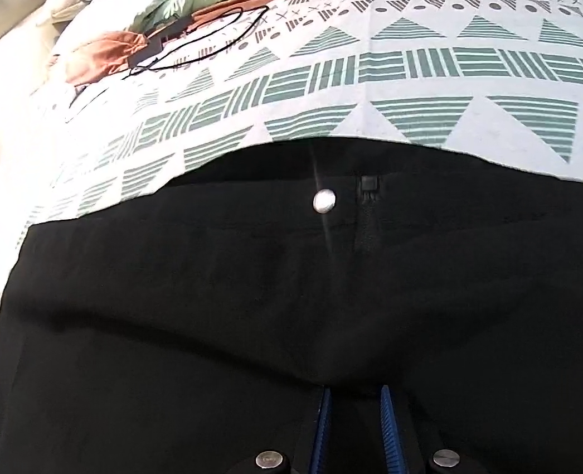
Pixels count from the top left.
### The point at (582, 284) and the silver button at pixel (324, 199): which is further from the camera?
The silver button at pixel (324, 199)

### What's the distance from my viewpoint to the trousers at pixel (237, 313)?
~13.2 cm

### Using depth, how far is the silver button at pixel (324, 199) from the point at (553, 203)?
~10.4 cm

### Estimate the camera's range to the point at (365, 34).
~29.9 cm

